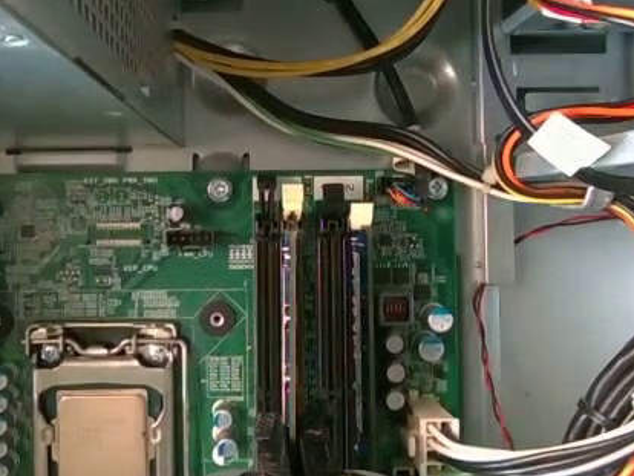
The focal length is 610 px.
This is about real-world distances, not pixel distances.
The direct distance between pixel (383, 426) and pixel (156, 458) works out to 7.4 centimeters.
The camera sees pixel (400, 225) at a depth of 20.7 centimeters.
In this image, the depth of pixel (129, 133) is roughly 16.9 centimeters.
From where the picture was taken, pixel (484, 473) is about 17.4 centimeters away.
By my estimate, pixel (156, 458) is 19.8 centimeters from the camera.
